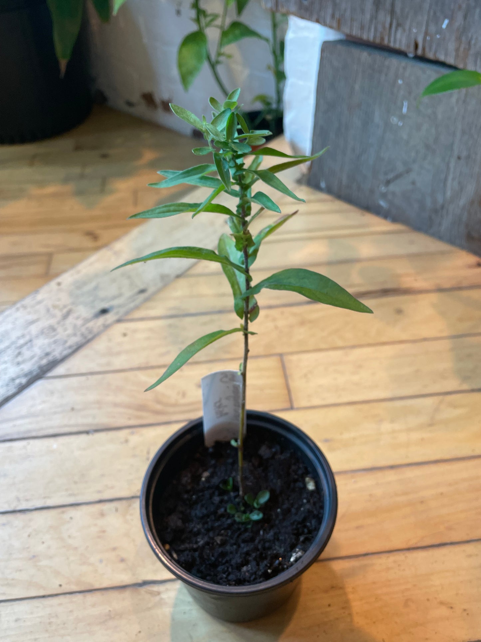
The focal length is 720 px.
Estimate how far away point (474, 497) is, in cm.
48.5
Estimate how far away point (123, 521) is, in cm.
47.4
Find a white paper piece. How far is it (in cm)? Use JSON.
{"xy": [221, 405], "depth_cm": 41.7}
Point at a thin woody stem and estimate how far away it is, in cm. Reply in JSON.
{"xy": [245, 360], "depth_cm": 38.5}
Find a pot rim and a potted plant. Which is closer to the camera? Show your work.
Pot rim: pixel (284, 574), depth ~ 37.7 cm
Potted plant: pixel (269, 463), depth ~ 43.8 cm
Comparison: 37.7 < 43.8
Closer to the camera: pot rim
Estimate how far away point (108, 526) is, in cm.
47.2
